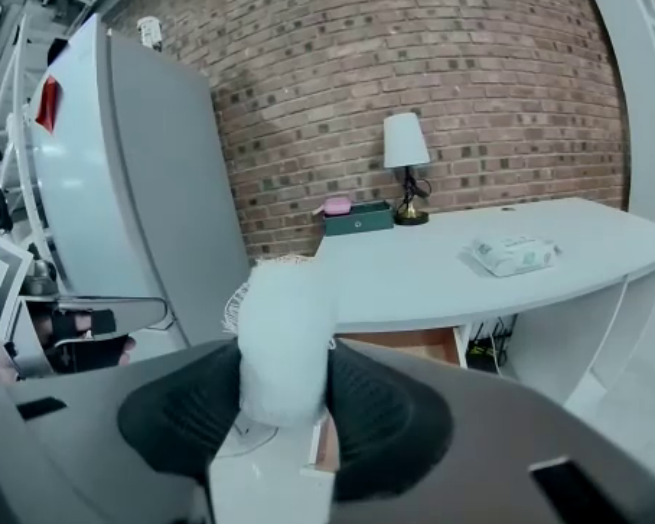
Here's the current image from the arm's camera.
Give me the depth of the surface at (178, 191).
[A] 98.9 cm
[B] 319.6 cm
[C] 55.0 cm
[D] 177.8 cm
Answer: C
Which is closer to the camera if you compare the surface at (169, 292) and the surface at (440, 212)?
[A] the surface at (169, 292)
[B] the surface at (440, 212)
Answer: A
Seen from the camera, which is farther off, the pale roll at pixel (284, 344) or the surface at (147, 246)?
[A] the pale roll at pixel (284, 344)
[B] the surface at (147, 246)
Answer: B
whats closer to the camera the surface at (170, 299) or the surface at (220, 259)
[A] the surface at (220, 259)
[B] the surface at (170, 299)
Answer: B
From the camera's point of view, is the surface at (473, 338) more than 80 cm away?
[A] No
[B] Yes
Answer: B
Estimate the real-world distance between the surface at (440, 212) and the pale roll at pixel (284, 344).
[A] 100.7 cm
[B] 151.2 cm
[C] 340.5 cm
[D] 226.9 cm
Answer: A
